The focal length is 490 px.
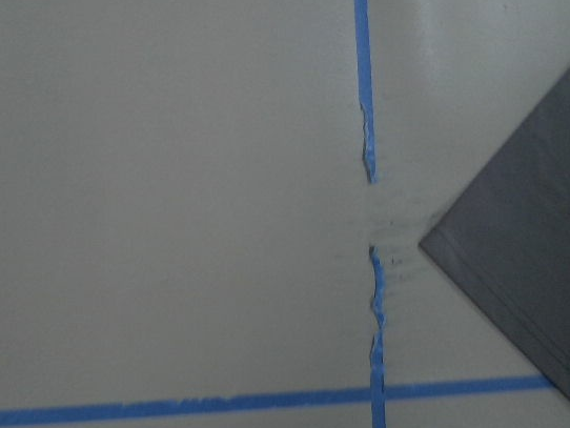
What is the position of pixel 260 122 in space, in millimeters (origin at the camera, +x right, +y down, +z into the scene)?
(-17, -64, 344)

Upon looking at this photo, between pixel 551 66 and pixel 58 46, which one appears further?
pixel 551 66

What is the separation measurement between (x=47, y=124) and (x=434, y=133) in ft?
0.893

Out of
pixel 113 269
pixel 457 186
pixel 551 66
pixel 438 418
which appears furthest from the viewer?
pixel 551 66

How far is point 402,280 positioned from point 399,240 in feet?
0.094

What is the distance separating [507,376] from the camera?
0.358 m

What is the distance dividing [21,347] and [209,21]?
25.1 cm

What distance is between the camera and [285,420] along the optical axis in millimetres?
325

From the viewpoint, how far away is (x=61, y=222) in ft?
1.025

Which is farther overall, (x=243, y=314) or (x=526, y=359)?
(x=526, y=359)

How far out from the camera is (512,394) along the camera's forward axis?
357mm

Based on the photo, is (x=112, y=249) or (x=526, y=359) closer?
(x=112, y=249)

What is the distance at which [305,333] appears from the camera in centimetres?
33.4

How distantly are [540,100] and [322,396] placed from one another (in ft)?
0.919

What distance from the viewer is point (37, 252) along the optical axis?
308mm

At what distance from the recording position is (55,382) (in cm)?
30.2

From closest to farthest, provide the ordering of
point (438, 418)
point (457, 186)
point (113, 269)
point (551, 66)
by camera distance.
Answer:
point (113, 269), point (438, 418), point (457, 186), point (551, 66)

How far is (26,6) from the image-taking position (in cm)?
32.3

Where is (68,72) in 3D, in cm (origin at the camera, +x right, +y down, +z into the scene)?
(-14.5, -9.5, 32.4)

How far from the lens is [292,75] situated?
13.89 inches

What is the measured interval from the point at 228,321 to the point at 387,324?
0.366 feet

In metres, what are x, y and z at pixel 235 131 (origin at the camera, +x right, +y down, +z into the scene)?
(-0.035, -0.057, 0.340)

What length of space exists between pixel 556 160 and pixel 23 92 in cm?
39.0
